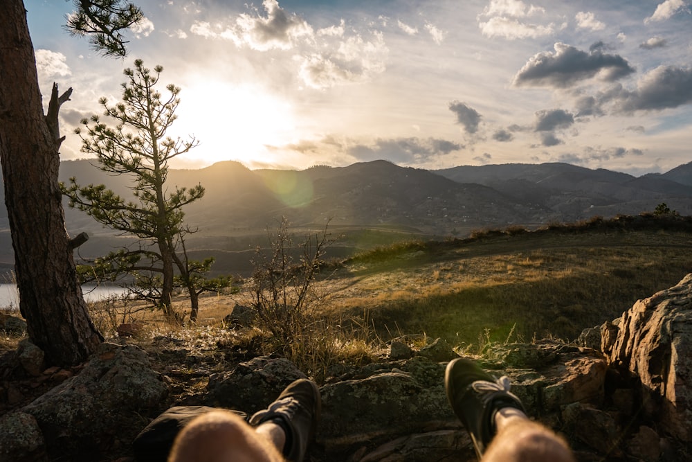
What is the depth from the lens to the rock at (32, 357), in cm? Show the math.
Opposite edges: (30, 341), (30, 375)
Actual span across the view ≈ 31.7 cm
Span in pixels = 375 - 341 = 34 px
Focal length ≈ 370 px
Distance from the camera = focal length · actual span / span in pixels = 370 · 31.7 / 34 = 345.0 cm
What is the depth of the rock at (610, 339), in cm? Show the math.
Opposite edges: (614, 319), (609, 355)
Actual span across the view ≈ 34.7 cm
Span in pixels = √((614 - 609)² + (355 - 319)²) = 36 px
Distance from the camera = focal length · actual span / span in pixels = 370 · 34.7 / 36 = 356.6 cm
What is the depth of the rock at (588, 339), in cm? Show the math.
Opposite edges: (576, 340), (601, 340)
Actual span across the view ≈ 27.1 cm
Span in pixels = 601 - 576 = 25 px
Distance from the camera = focal length · actual span / span in pixels = 370 · 27.1 / 25 = 401.1 cm
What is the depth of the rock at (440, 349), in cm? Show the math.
Opposite edges: (420, 356), (445, 340)
Actual span across the view ≈ 28.5 cm
Span in pixels = √((445 - 420)² + (356 - 340)²) = 30 px
Distance from the camera = focal length · actual span / span in pixels = 370 · 28.5 / 30 = 351.5 cm
